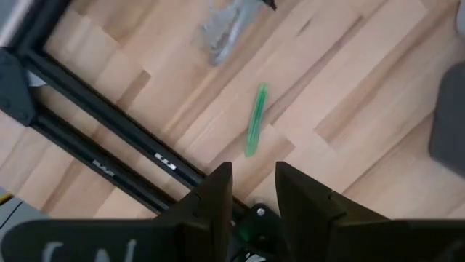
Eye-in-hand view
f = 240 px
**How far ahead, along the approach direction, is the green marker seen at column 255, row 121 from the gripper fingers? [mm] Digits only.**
171

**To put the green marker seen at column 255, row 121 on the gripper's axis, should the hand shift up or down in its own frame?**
down

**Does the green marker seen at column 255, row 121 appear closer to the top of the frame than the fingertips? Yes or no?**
Yes.

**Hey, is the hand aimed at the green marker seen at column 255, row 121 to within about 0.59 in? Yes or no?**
No.

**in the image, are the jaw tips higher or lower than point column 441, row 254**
Higher.

